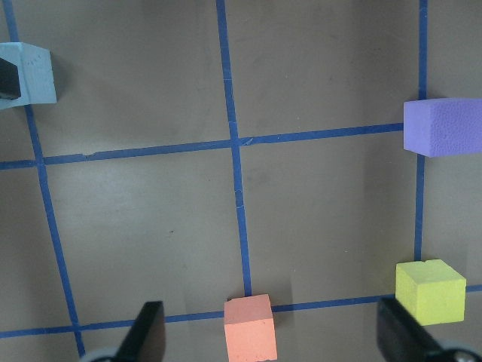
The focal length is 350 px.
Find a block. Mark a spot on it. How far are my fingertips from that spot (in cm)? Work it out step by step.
Where the fingertips would meet: pixel (268, 307), depth ≈ 16.0 cm
Block: pixel (431, 288), depth ≈ 42.3 cm
Ahead = object depth - fingertip depth = 42.3 - 16.0 = 26.3 cm
Right of the fingertips ≈ 21.7 cm
Down from the fingertips ≈ 7.3 cm
Distance = sqrt(ahead^2 + right^2 + down^2) = sqrt(26.3^2 + 21.7^2 + 7.3^2) = 34.9 cm
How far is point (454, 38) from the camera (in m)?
0.415
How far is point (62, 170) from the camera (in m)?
0.438
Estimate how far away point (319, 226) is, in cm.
46.4
